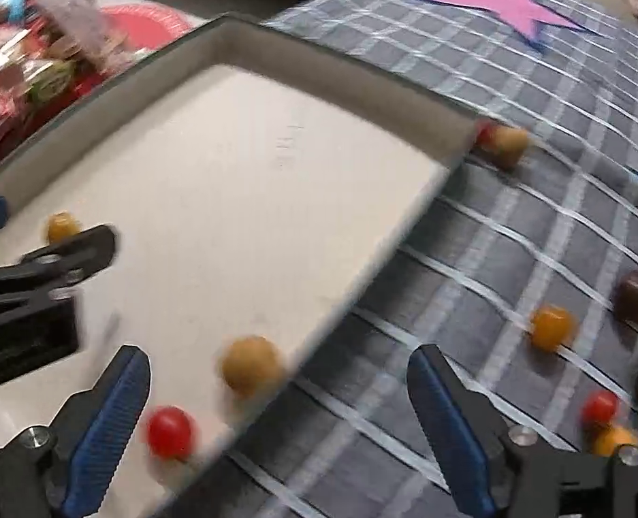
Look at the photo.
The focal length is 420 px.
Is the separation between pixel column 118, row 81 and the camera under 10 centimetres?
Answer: No
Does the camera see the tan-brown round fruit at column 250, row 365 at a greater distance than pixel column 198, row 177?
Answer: No
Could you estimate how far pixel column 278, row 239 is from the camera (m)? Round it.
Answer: Approx. 0.21 metres
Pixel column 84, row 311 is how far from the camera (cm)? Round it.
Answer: Approx. 19 centimetres
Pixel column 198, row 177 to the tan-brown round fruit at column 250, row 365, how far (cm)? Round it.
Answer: Approx. 12 centimetres
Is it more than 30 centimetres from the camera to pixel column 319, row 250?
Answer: No
